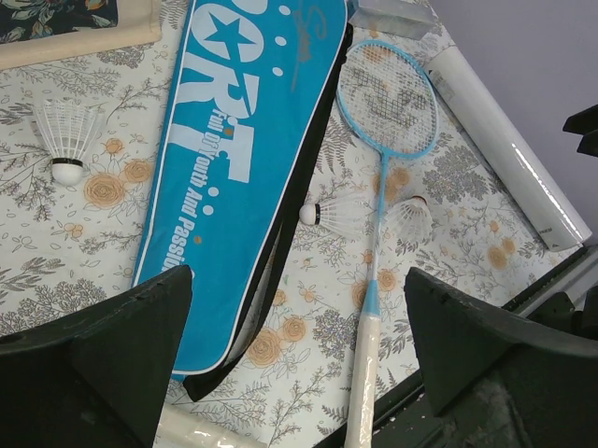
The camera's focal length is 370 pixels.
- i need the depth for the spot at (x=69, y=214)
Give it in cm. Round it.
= 36
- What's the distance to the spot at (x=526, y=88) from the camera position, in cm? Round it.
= 73
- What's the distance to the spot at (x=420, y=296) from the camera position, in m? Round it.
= 0.13
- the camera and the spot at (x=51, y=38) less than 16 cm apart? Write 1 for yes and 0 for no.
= 0
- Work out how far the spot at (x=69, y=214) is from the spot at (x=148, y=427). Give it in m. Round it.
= 0.32
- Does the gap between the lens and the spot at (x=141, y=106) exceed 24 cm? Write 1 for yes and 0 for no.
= 1
